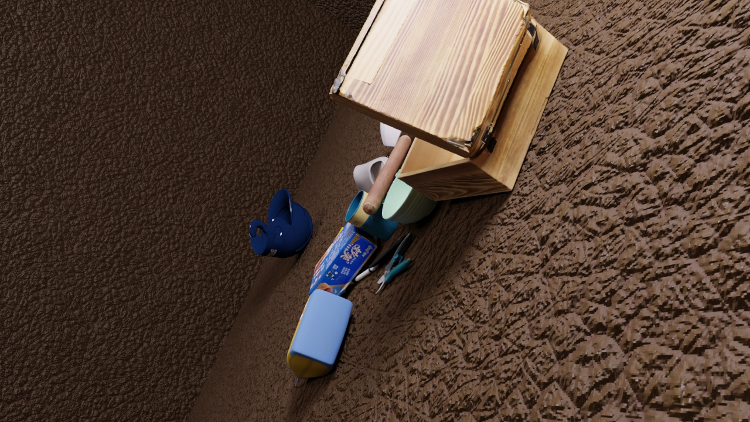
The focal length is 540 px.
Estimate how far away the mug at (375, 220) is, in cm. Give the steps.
Edge pixels: (350, 204), (396, 229)
True size across the view ~ 12.4 cm
Apparent size = sqrt((396 - 350)**2 + (229 - 204)**2) = 52 px
Distance = focal length * true size / apparent size = 540 * 12.4 / 52 = 128.8 cm
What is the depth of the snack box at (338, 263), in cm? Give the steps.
Edge pixels: (358, 229), (309, 294)
True size across the view ~ 20.3 cm
Apparent size = sqrt((358 - 309)**2 + (294 - 229)**2) = 81 px
Distance = focal length * true size / apparent size = 540 * 20.3 / 81 = 135.3 cm
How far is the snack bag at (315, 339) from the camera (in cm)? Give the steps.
Edge pixels: (333, 293), (301, 378)
True size across the view ~ 20.6 cm
Apparent size = sqrt((333 - 301)**2 + (378 - 293)**2) = 91 px
Distance = focal length * true size / apparent size = 540 * 20.6 / 91 = 122.2 cm
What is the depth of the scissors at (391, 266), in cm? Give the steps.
Edge pixels: (412, 234), (375, 292)
True size across the view ~ 14.0 cm
Apparent size = sqrt((412 - 375)**2 + (292 - 234)**2) = 69 px
Distance = focal length * true size / apparent size = 540 * 14.0 / 69 = 109.6 cm
